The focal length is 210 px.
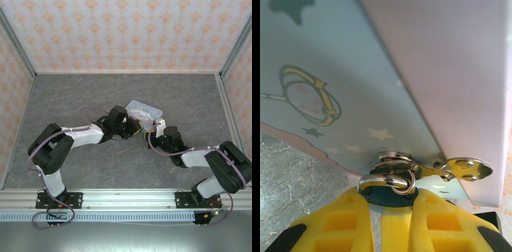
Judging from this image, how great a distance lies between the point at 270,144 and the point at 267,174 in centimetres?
1.8

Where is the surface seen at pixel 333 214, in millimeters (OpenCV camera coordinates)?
(-18, 31, 72)

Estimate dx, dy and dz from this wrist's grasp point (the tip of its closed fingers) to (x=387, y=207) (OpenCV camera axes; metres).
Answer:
(-0.002, -0.001, -0.008)

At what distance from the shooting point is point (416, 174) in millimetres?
85

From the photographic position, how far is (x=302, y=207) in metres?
0.147

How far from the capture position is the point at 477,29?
3.6 cm

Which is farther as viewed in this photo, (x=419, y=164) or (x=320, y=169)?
(x=320, y=169)

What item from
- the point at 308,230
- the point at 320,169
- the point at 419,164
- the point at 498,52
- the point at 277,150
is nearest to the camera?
the point at 498,52

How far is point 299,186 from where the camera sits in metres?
0.141

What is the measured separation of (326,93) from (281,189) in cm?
10.0

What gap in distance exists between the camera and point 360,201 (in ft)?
0.261

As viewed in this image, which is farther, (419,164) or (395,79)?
(419,164)

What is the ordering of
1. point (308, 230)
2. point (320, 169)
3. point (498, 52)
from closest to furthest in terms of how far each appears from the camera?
1. point (498, 52)
2. point (308, 230)
3. point (320, 169)

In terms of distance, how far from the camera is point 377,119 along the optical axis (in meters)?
0.064

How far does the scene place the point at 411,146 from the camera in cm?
7.3

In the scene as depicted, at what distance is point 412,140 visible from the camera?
0.230ft

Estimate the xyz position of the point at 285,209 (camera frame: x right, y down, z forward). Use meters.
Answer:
(-0.066, 0.055, 0.136)

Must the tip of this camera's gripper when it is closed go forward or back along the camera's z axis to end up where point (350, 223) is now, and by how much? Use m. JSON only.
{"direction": "back", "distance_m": 0.022}

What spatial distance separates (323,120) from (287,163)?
2.94 inches

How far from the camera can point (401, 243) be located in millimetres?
107

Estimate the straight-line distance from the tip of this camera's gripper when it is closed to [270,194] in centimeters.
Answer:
8.0

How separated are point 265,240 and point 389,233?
8.2cm

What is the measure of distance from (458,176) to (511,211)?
58.6 centimetres

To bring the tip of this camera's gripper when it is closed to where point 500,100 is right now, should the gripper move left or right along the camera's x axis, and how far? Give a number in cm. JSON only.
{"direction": "right", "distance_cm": 2.4}

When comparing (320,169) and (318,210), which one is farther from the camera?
(320,169)

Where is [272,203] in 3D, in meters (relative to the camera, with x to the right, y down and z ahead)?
(-0.070, 0.048, 0.128)

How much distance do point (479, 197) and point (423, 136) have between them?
6.1 centimetres
